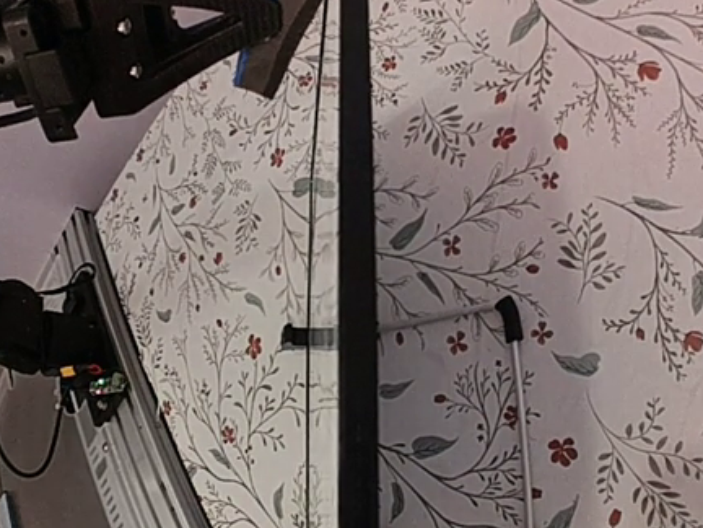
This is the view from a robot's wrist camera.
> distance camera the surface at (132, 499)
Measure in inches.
19.5 inches
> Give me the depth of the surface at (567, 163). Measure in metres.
0.317 metres
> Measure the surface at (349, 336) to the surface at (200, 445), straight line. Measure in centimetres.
42.0 centimetres
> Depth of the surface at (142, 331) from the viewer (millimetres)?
543 millimetres
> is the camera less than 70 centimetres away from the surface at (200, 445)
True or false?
true
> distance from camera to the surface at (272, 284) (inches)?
17.4 inches
